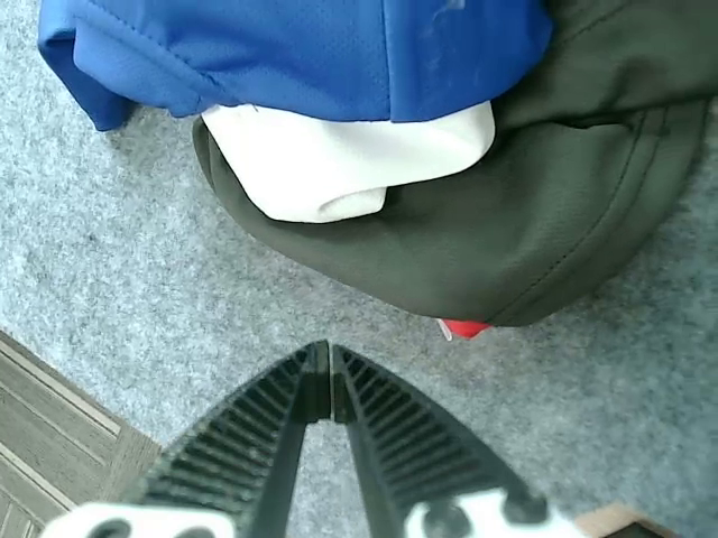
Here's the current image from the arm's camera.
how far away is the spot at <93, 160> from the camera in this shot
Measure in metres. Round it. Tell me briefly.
Somewhere near 0.27 m.

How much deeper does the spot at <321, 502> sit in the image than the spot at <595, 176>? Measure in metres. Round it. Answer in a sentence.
I'd say 0.07 m.

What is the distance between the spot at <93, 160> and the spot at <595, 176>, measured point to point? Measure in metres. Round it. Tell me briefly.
Roughly 0.24 m.

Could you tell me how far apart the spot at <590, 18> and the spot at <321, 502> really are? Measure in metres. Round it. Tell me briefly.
About 0.22 m apart.

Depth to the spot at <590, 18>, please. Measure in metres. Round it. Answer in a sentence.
The camera is 0.15 m from the spot at <590, 18>.

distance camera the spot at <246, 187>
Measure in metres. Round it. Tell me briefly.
0.18 m.

